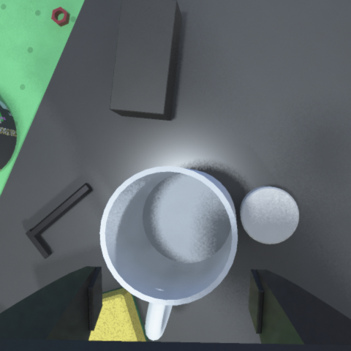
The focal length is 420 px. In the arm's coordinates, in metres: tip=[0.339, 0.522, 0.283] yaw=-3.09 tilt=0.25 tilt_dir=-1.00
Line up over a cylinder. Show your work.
Cylinder: at (269, 214)
Spot straight below the gripper: (208, 222)
Offset right in the image ≈ 0.045 m
Offset up in the image ≈ 0.010 m
Image right, in the arm's axes = (cos(yaw), sin(yaw)) = (cos(-3.09), sin(-3.09)) = (-0.999, -0.052)
Image up, in the arm's axes = (-sin(yaw), cos(yaw)) = (0.052, -0.999)
Move = offset right * image right + offset up * image up = 0.045 * (-0.999, -0.052) + 0.010 * (0.052, -0.999) = (-0.044, -0.012) m
Goal = tip + move = (0.339, 0.522) + (-0.044, -0.012) = (0.295, 0.510) m
Distance to move = sqrt((-0.044)^2 + (-0.012)^2) = 0.046 m
Lined up before the move (within 0.02 m)? 0.046 >= 0.02, so no
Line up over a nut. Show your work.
Nut: at (56, 15)
Spot straight below the gripper: (208, 222)
Offset right in the image ≈ -0.130 m
Offset up in the image ≈ 0.171 m
Image right, in the arm's axes = (cos(yaw), sin(yaw)) = (cos(-3.09), sin(-3.09)) = (-0.999, -0.052)
Image up, in the arm's axes = (-sin(yaw), cos(yaw)) = (0.052, -0.999)
Move = offset right * image right + offset up * image up = -0.130 * (-0.999, -0.052) + 0.171 * (0.052, -0.999) = (0.139, -0.164) m
Goal = tip + move = (0.339, 0.522) + (0.139, -0.164) = (0.478, 0.358) m
Distance to move = sqrt(0.139^2 + (-0.164)^2) = 0.215 m
Lined up before the move (within 0.02 m)? 0.215 >= 0.02, so no
